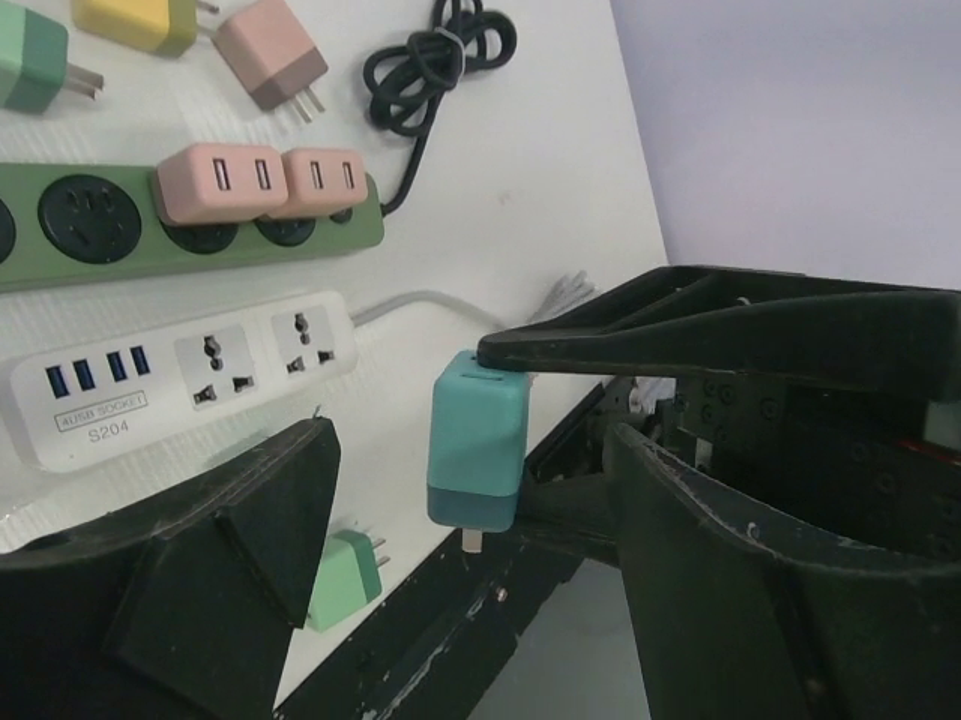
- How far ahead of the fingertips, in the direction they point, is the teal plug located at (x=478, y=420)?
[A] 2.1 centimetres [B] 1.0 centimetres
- B
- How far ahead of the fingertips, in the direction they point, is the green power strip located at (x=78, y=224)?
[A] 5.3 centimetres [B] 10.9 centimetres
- B
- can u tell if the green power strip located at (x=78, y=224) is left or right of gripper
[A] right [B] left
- B
